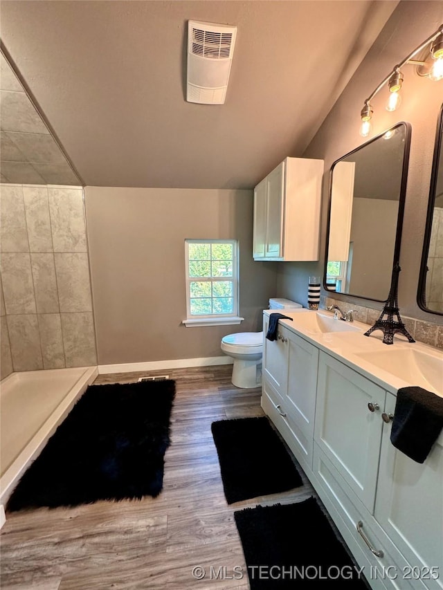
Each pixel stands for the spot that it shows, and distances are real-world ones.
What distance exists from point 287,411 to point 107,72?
2.53 m

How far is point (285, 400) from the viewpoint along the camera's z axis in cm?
164

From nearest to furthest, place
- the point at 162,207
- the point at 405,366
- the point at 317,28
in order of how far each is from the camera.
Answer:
the point at 405,366 < the point at 317,28 < the point at 162,207

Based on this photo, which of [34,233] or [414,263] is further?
[34,233]

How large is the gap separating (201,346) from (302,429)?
5.59 feet

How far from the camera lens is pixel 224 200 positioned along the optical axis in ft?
9.04

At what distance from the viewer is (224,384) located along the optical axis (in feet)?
8.36

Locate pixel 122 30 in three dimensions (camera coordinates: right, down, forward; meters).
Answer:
(-0.56, -1.52, 1.35)

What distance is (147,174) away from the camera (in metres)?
2.39

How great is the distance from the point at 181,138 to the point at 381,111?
4.83 ft

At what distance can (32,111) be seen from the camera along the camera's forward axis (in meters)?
1.66

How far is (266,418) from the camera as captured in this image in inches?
78.8

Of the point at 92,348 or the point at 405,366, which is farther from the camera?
the point at 92,348

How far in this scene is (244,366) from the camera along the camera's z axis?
8.10ft

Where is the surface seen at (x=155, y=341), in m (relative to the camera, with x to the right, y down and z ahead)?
(-0.80, 0.56, 2.85)

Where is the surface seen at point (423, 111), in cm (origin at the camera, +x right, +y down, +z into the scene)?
(104, -95, 122)

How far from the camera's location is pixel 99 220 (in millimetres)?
2551

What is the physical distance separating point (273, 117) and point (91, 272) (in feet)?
7.60

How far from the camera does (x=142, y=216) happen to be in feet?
8.60

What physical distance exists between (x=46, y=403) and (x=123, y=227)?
1893 mm

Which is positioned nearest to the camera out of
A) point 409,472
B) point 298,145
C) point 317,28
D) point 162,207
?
point 409,472

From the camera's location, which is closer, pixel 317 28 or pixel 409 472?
pixel 409 472

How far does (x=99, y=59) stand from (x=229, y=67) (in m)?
0.81
